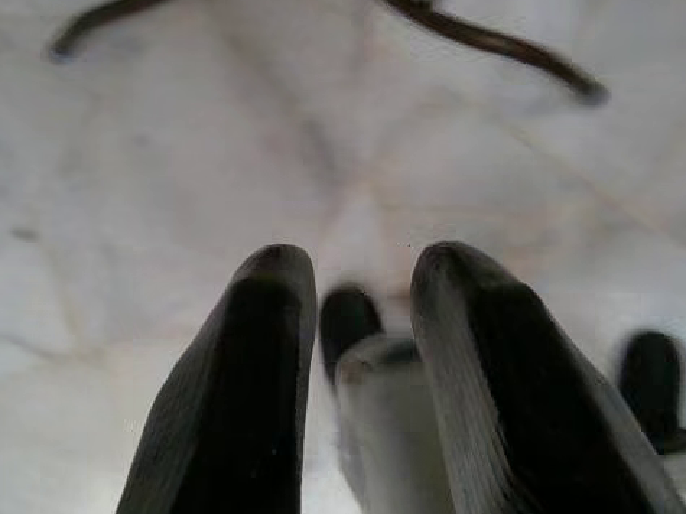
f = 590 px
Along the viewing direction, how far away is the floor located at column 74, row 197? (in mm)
Approx. 706 mm.

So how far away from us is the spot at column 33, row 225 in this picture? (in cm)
Approx. 70.6 cm.

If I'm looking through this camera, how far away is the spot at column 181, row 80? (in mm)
Approx. 733 mm.

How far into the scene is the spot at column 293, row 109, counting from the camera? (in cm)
Approx. 69.0 cm.

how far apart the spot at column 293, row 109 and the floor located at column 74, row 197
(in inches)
Approx. 11.4 in.

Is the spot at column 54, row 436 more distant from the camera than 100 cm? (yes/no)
No.

